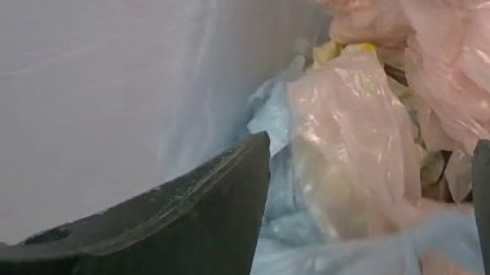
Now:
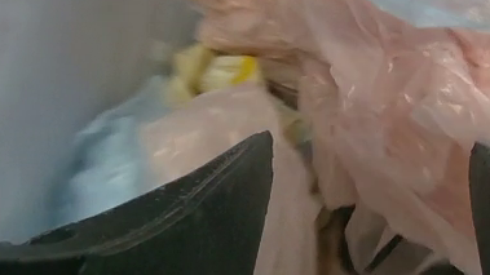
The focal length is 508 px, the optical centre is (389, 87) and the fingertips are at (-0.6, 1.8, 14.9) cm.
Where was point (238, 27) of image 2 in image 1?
[359, 23]
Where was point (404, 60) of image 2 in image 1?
[466, 20]
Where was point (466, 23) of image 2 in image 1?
out of view
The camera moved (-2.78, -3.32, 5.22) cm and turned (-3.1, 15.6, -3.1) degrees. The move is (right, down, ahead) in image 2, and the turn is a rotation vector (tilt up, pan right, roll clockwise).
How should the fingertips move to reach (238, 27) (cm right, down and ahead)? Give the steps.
Match in image 1: (359, 23)
Lens distortion: small
Without the rotation = (359, 23) rotated by (3.1, -15.6, 3.1) degrees = (218, -15)
Disparity in y = -15 − 27 = -42 px
Pixels from centre = -15 − 87 = -102 px
Depth = (focal length × move down − pixels from centre × move ahead) / disparity = (508 × (-3.32) − (-102) × 5.22) / (-42) = (-1686.56 − (-532.44)) / (-42) = -1154.12 / (-42) = 27.5 cm
Right of the camera = (x − centre x) × depth / focal length = (238 − 389) × 27.5 / 508 = -8.2 cm
Down from the camera = (y − centre y) × depth / focal length = (27 − 87) × 27.5 / 508 = -3.2 cm
Offset = (right, down, depth) − fingertips = (-8.2, -3.2, 27.5) − (-0.6, 1.8, 14.9) = (-7.6, -5.0, 12.6) cm
Would closing now pinch that exact spot? no
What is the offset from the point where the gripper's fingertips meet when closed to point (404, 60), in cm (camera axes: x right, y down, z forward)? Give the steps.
Match in image 1: (466, 20)
Lens distortion: small
Without the rotation = (466, 20) rotated by (3.1, -15.6, 3.1) degrees = (331, -7)
Disparity in x = 331 − 404 = -73 px
Pixels from centre = 331 − 389 = -58 px
Depth = (focal length × move right − pixels from centre × move ahead) / disparity = (508 × (-2.78) − (-58) × 5.22) / (-73) = (-1412.24 − (-302.76)) / (-73) = -1109.48 / (-73) = 15.2 cm
Right of the camera = (x − centre x) × depth / focal length = (404 − 389) × 15.2 / 508 = 0.4 cm
Down from the camera = (y − centre y) × depth / focal length = (60 − 87) × 15.2 / 508 = -0.8 cm
Offset = (right, down, depth) − fingertips = (0.4, -0.8, 15.2) − (-0.6, 1.8, 14.9) = (1.0, -2.6, 0.3) cm
Would closing now pinch that exact spot? no
